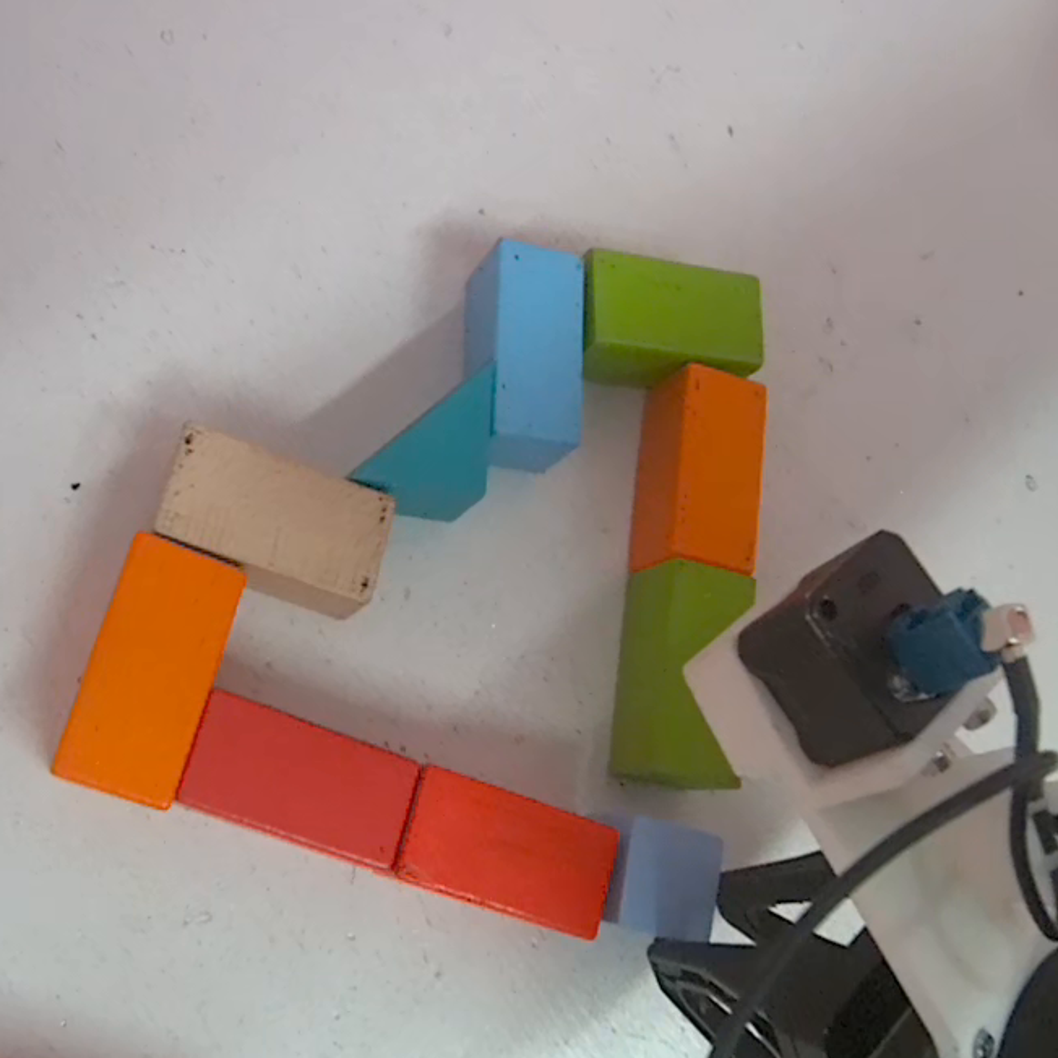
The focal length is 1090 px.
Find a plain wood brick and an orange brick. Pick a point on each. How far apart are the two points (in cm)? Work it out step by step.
Plain wood brick: at (276, 520), depth: about 28.5 cm
Orange brick: at (151, 670), depth: about 26.7 cm
Offset across the image: about 4.5 cm
Depth offset = 28.5 - 26.7 = 1.8 cm
Straight-line distance = sqrt(offset across the image^2 + depth offset^2) = sqrt(4.5^2 + 1.8^2) = 4.8 cm
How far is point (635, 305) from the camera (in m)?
0.33
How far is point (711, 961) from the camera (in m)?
0.29
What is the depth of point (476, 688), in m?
0.33
